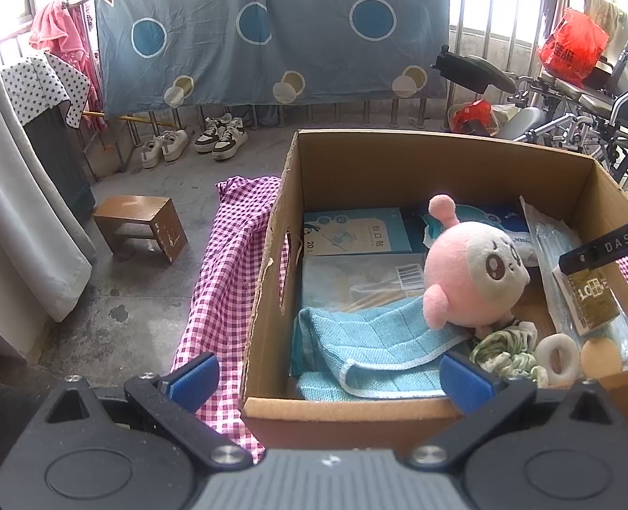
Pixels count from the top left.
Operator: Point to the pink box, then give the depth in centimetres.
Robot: No pink box in view, so I can't say.
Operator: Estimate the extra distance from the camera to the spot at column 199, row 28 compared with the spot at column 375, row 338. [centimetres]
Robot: 110.1 cm, approximately.
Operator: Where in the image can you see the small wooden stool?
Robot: column 134, row 207
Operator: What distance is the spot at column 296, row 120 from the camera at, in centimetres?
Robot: Estimated at 174.8 cm.
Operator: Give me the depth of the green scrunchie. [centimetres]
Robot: That's 21.8 cm.
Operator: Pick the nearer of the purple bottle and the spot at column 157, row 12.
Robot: This image doesn't seem to have a purple bottle in it.
